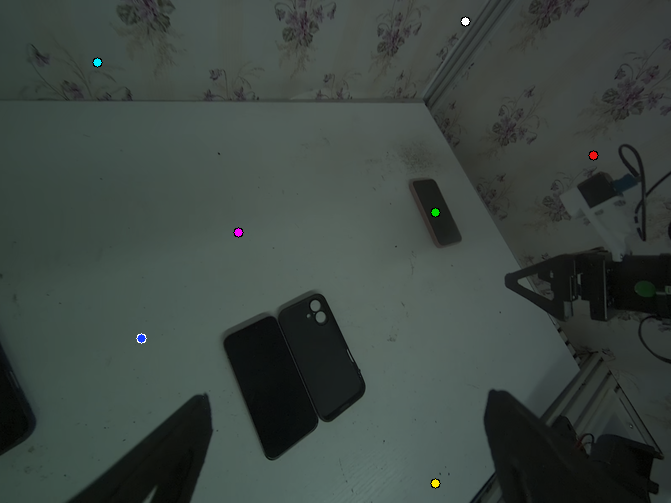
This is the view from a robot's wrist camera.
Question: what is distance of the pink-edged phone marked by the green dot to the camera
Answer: 588 mm

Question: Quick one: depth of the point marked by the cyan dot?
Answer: 419 mm

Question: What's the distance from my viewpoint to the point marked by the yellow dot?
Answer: 391 mm

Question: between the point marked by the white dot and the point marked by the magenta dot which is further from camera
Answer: the point marked by the white dot

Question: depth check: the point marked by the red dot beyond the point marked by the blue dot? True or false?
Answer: true

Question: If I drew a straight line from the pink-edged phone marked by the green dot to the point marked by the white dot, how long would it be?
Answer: 435 mm

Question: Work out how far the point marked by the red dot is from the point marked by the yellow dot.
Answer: 645 mm

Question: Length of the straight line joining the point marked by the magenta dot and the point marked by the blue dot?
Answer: 169 mm

